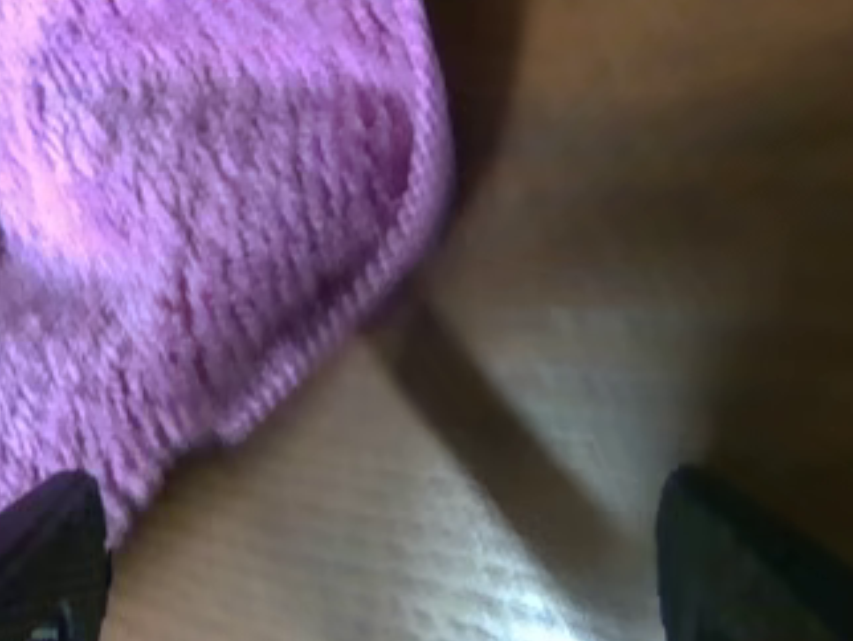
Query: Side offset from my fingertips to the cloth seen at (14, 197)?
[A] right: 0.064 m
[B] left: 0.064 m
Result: [B]
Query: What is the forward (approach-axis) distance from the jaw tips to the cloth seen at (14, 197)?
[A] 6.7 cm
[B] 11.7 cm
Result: [A]
